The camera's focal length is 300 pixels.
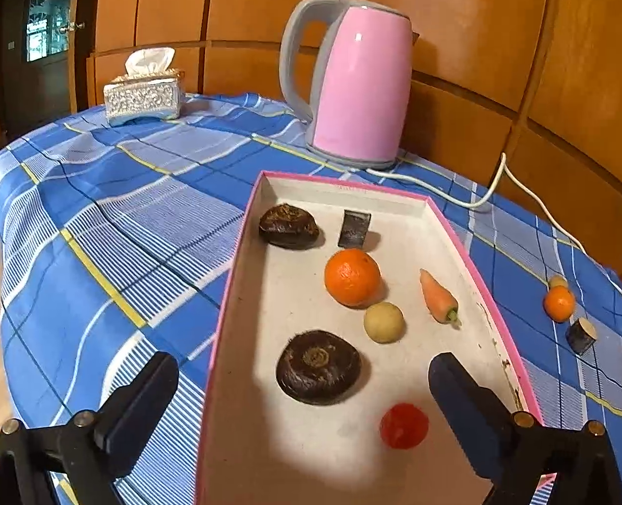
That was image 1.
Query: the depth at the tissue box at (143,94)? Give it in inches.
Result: 18.9 inches
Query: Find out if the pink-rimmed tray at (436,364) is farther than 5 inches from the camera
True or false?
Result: False
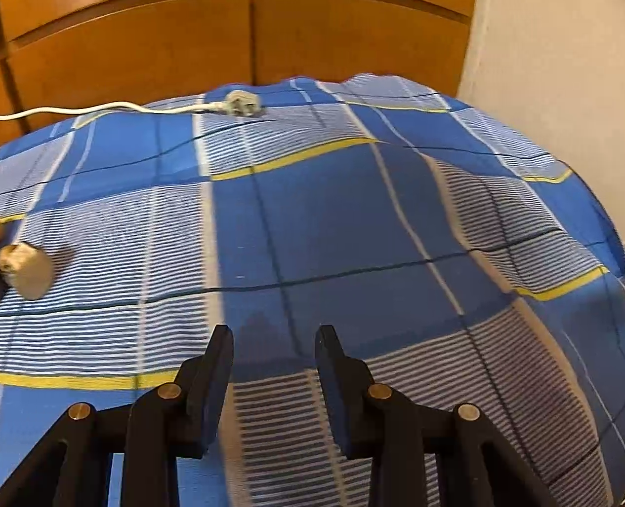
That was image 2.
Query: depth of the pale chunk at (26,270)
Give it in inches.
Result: 4.6 inches
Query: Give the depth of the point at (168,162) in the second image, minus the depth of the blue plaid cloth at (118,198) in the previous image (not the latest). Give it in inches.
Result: -2.0 inches
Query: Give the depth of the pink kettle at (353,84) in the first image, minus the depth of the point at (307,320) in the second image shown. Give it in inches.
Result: 7.8 inches
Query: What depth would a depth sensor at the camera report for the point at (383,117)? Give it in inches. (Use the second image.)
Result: 13.1 inches
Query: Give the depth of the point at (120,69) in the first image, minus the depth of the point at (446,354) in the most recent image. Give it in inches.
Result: 27.1 inches
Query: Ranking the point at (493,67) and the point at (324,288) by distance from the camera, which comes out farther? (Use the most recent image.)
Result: The point at (493,67)
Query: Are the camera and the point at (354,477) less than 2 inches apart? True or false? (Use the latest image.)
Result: False
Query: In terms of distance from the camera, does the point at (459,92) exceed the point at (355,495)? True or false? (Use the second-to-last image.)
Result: True
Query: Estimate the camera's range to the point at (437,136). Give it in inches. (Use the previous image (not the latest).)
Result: 19.9 inches
